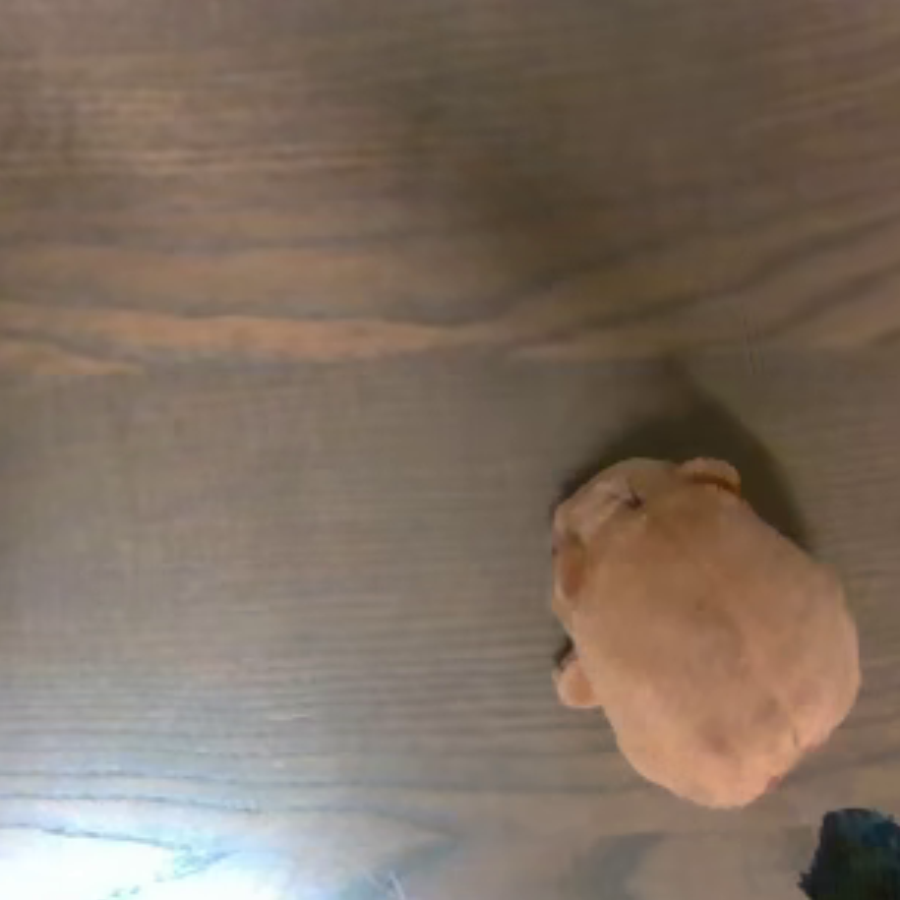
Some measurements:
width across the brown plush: 78 mm
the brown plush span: 110 mm
